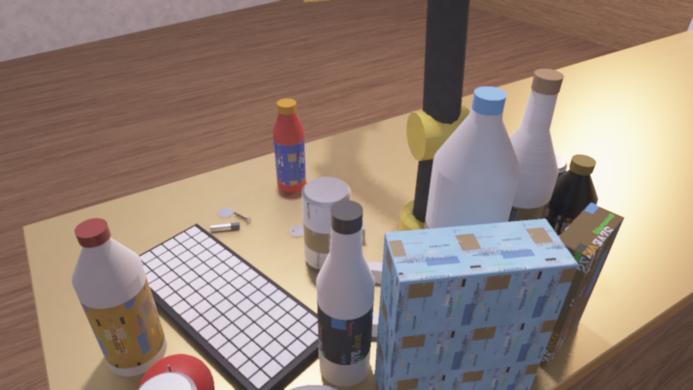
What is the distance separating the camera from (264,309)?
644 mm

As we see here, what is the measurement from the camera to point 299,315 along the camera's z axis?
25.12 inches

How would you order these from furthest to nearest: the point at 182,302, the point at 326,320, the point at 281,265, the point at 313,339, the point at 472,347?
the point at 281,265, the point at 182,302, the point at 313,339, the point at 326,320, the point at 472,347

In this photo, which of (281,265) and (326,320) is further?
(281,265)

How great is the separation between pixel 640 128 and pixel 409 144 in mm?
640

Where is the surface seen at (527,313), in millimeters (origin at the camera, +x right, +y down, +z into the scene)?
(162, 106, 458)

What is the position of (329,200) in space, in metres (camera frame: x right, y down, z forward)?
(-0.021, 0.006, 0.656)

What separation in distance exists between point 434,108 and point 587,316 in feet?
1.101

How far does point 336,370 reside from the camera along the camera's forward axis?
0.562 meters

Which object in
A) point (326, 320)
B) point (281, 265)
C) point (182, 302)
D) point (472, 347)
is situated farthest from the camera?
point (281, 265)

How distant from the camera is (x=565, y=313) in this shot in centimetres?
55.2

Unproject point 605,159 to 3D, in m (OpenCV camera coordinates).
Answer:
(0.492, -0.067, 0.970)

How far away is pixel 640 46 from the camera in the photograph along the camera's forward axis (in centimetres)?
145.6

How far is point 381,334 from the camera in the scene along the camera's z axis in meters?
0.516

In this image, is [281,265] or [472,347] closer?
[472,347]

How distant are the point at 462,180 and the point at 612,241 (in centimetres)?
20.0

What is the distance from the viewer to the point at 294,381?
582 millimetres

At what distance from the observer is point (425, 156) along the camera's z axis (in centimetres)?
67.0

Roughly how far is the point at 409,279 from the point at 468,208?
0.431ft

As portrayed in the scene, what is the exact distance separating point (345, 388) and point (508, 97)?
0.838 meters

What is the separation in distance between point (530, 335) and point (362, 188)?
1.493 ft

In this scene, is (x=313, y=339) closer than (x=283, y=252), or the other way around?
(x=313, y=339)

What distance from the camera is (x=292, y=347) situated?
600 mm
